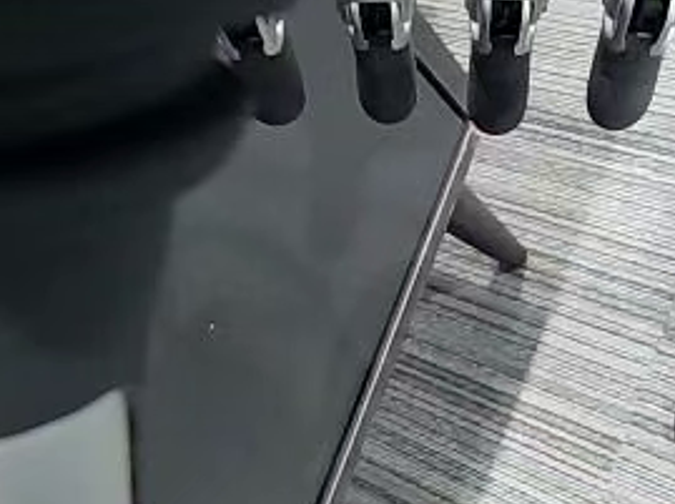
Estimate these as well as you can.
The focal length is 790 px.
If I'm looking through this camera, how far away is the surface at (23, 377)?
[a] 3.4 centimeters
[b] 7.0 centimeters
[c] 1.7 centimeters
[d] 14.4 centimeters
[b]
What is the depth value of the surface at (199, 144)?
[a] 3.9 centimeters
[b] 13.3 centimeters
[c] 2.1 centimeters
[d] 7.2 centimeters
[d]
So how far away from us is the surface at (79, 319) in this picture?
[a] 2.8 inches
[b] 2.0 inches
[a]
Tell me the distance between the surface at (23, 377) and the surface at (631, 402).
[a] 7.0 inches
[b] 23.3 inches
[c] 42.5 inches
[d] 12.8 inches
[b]
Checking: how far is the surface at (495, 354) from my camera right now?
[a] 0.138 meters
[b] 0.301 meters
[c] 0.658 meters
[c]
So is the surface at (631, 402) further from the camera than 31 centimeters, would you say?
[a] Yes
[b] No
[a]
